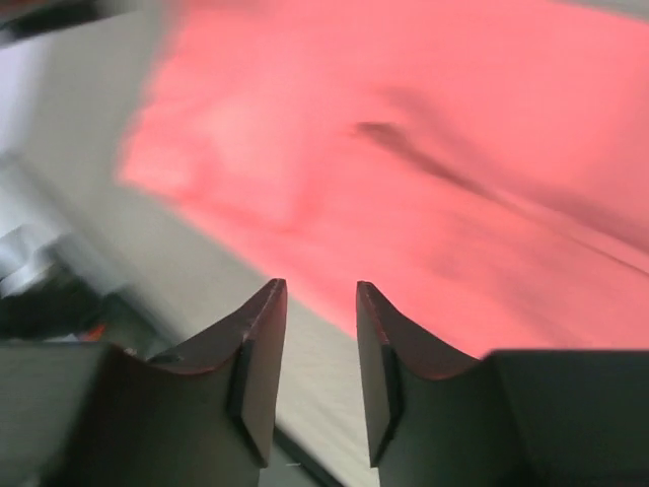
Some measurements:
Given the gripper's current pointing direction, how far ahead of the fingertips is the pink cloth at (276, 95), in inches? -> 8.1 inches.
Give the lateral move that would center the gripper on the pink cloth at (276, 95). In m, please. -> Left by 0.037 meters.
